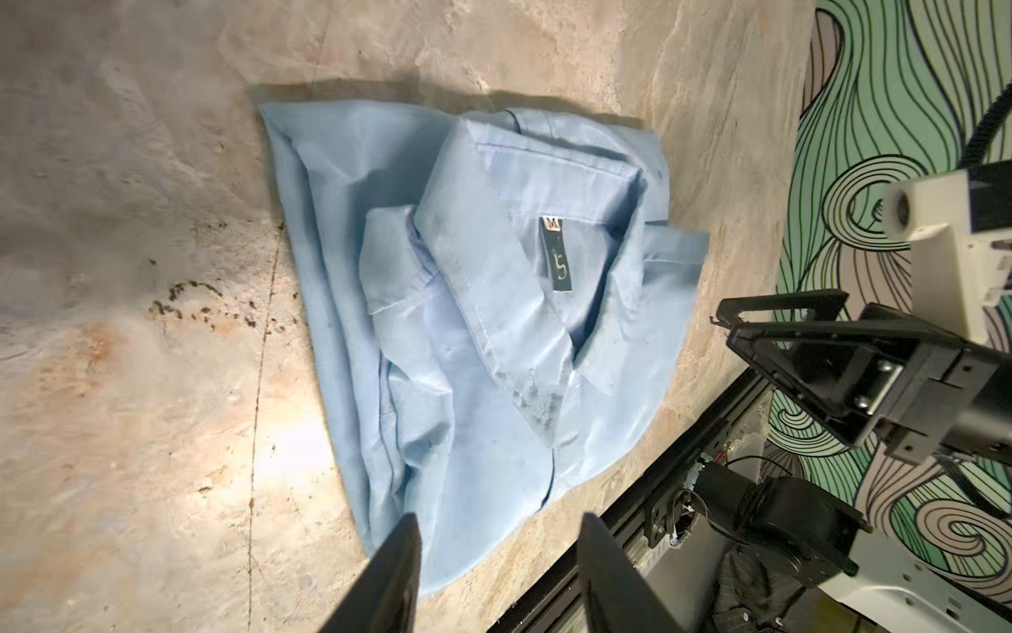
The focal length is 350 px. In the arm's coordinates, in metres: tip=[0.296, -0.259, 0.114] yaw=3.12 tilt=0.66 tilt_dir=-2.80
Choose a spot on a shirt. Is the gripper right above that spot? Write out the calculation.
Shirt: at (493, 328)
Going straight down, the gripper lands at: (386, 404)
Offset right in the picture ~ 0.045 m
Offset up in the picture ~ 0.030 m
Picture right, in the arm's axes = (cos(yaw), sin(yaw)) = (cos(3.12), sin(3.12)) = (-1.000, 0.022)
Picture up, in the arm's axes = (-sin(yaw), cos(yaw)) = (-0.022, -1.000)
Move = offset right * picture right + offset up * picture up = 0.045 * (-1.000, 0.022) + 0.030 * (-0.022, -1.000) = (-0.046, -0.029) m
Goal = tip + move = (0.296, -0.259) + (-0.046, -0.029) = (0.250, -0.288) m
Distance to move = sqrt((-0.046)**2 + (-0.029)**2) = 0.054 m
Lined up (within 0.02 m)? 0.054 >= 0.02, so no
